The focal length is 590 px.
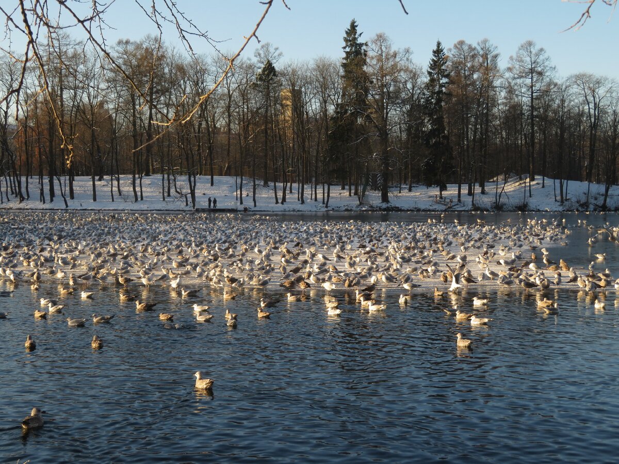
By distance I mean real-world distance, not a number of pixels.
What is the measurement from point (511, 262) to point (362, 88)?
133ft

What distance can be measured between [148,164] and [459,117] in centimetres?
4026

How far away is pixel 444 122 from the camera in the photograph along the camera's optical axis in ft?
230

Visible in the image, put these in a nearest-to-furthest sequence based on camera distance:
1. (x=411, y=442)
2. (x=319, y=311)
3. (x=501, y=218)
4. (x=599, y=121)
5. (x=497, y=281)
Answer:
(x=411, y=442)
(x=319, y=311)
(x=497, y=281)
(x=501, y=218)
(x=599, y=121)

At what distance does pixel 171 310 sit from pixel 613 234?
24.4 metres

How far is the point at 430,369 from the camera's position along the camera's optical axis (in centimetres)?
929

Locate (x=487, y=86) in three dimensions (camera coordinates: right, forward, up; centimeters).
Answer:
(1822, 6062, 1485)

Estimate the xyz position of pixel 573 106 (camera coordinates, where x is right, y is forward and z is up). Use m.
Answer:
(32.29, 72.56, 15.31)

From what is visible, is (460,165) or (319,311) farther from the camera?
(460,165)

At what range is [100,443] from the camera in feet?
22.4

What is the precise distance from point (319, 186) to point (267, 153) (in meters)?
9.93

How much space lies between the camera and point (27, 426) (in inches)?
277

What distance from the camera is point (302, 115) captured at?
2539 inches

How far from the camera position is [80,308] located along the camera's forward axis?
44.9ft

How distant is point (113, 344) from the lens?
10.5 meters

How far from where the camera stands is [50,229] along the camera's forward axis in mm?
30016

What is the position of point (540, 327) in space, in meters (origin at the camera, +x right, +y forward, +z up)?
(4.62, 11.85, -1.91)

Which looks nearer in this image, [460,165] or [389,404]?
[389,404]

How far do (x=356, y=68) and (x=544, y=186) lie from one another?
84.0 feet

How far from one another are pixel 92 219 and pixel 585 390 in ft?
118

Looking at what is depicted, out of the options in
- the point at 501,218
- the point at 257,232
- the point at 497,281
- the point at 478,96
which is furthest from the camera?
the point at 478,96

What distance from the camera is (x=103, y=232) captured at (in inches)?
1160
